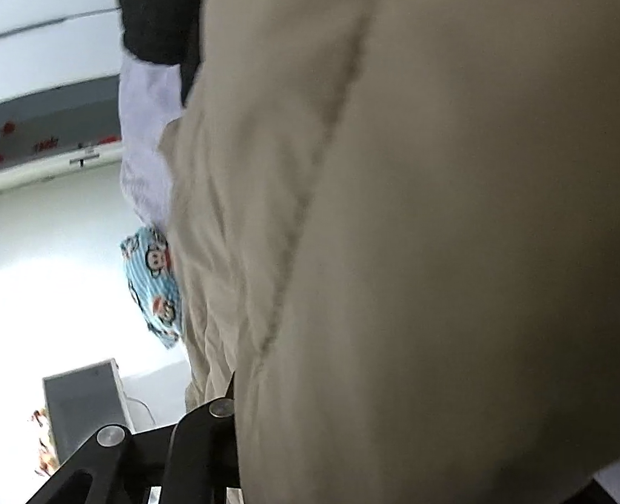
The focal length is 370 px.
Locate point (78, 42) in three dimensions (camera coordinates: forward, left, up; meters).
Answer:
(1.401, 1.183, 1.040)

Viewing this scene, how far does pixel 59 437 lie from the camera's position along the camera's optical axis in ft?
4.001

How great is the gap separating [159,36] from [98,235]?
2.000 m

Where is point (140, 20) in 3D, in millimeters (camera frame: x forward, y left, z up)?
(305, 178, 238)

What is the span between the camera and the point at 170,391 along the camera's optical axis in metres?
1.543

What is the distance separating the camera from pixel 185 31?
12.09 inches

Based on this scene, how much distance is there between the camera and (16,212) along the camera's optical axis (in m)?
1.860

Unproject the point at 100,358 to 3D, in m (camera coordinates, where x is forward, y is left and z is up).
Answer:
(1.548, 1.011, -0.517)

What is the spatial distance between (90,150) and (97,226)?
18.28 inches

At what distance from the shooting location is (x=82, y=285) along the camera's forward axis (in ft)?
5.751

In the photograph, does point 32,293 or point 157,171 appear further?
point 32,293

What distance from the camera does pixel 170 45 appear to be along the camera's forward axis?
31.8 centimetres

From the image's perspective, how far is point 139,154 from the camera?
0.838m

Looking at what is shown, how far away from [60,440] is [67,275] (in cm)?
91.2

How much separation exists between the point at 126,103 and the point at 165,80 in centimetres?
39.2

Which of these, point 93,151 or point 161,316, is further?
point 93,151

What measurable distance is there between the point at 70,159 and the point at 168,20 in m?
2.026

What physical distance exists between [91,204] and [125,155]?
56.74 inches

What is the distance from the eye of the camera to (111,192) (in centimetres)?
217.5

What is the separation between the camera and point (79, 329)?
5.277ft
